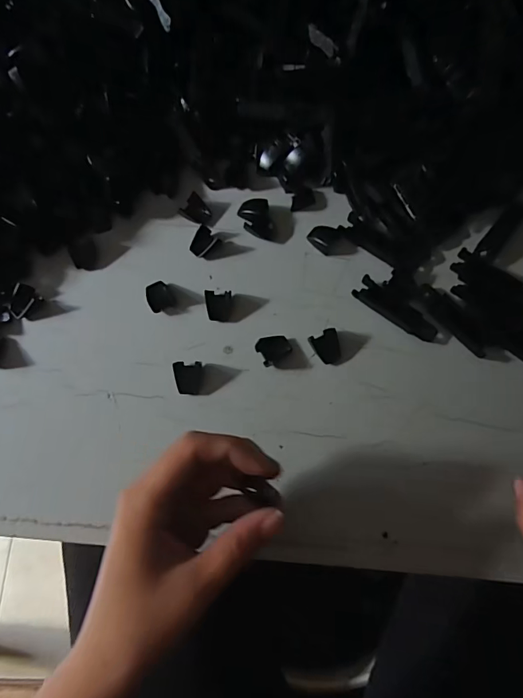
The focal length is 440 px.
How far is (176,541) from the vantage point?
8.13 inches

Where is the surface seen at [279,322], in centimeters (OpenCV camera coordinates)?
(1.3, -2.0, 32.0)

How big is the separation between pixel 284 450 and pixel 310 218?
7.13 inches

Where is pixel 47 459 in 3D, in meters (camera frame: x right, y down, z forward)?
(-0.145, 0.075, 0.291)

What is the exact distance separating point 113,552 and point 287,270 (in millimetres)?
224

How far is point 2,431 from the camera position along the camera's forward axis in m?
0.295

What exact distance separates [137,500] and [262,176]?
0.270 meters

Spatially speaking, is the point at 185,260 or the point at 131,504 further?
the point at 185,260

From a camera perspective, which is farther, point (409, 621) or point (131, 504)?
point (409, 621)

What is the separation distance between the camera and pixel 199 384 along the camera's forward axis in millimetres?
304

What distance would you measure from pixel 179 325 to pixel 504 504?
0.246 metres

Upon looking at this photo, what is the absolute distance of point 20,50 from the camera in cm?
30.8

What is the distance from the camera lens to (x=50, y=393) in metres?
0.301

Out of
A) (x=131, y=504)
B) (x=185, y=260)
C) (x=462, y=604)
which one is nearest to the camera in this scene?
(x=131, y=504)

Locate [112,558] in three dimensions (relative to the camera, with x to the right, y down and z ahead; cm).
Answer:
(-6.9, 9.7, 20.0)

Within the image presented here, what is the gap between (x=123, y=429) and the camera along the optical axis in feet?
0.967

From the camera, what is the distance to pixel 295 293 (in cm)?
32.8

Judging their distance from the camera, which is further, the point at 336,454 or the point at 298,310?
the point at 298,310

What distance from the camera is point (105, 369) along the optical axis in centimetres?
30.9

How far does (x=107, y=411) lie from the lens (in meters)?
0.299

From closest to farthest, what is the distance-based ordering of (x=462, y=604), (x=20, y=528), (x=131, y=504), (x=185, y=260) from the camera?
(x=131, y=504)
(x=20, y=528)
(x=185, y=260)
(x=462, y=604)

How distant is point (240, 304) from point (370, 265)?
10.3cm

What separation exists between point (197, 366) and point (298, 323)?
0.261 feet
